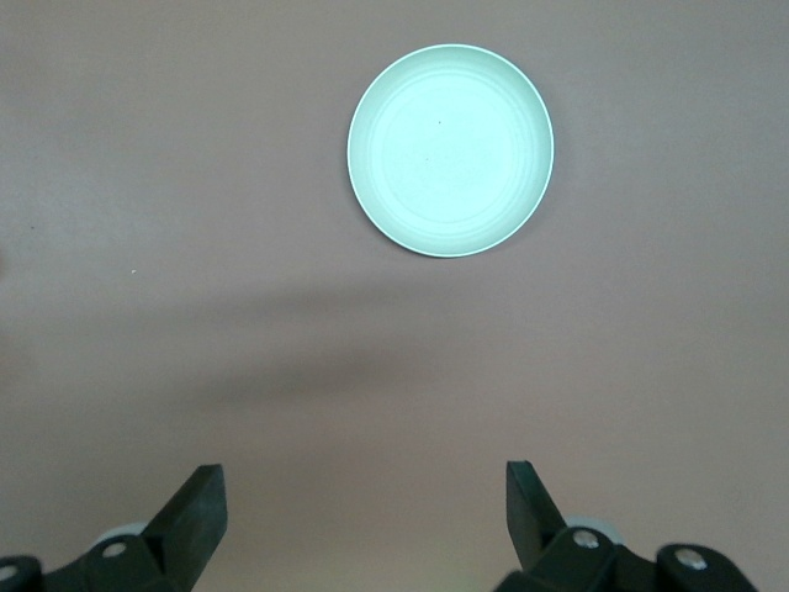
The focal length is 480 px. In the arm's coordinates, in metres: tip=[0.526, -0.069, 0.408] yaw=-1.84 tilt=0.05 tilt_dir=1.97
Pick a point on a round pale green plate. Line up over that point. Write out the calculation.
Round pale green plate: pixel (450, 151)
Spot straight below the gripper: (399, 297)
Gap right in the image: about 0.058 m
Gap up in the image: about 0.166 m
Image right, in the arm's axes = (cos(yaw), sin(yaw)) = (cos(-1.84), sin(-1.84)) = (-0.266, -0.964)
Image up, in the arm's axes = (-sin(yaw), cos(yaw)) = (0.964, -0.266)
Move = gap right * image right + gap up * image up = 0.058 * (-0.266, -0.964) + 0.166 * (0.964, -0.266) = (0.145, -0.100) m
Target = tip + move = (0.526, -0.069) + (0.145, -0.100) = (0.671, -0.169) m
Length of the move = sqrt(0.145^2 + (-0.100)^2) = 0.176 m
Lined up to begin with (within 0.02 m)? 0.176 >= 0.02, so no
